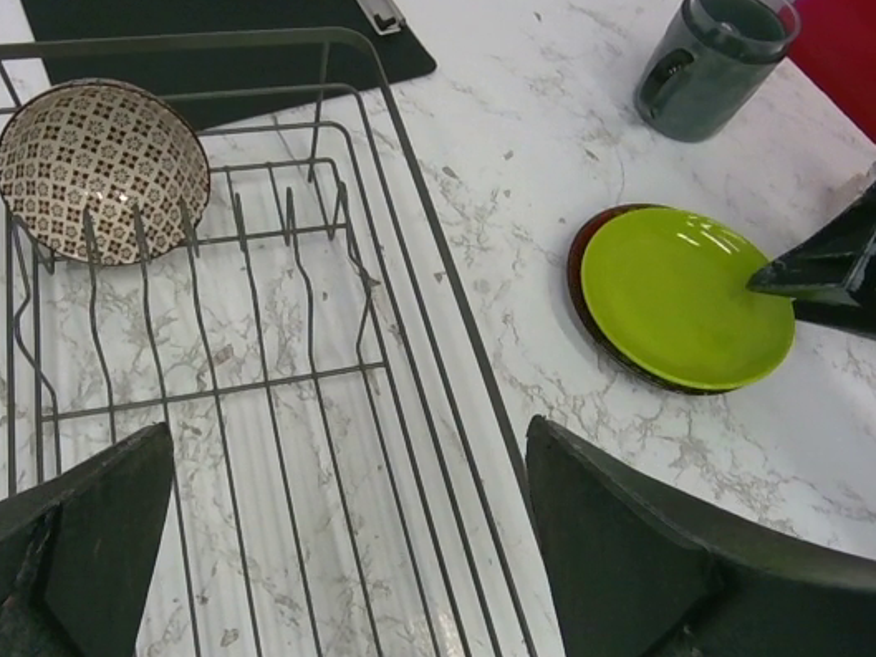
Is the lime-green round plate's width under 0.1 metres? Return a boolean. False
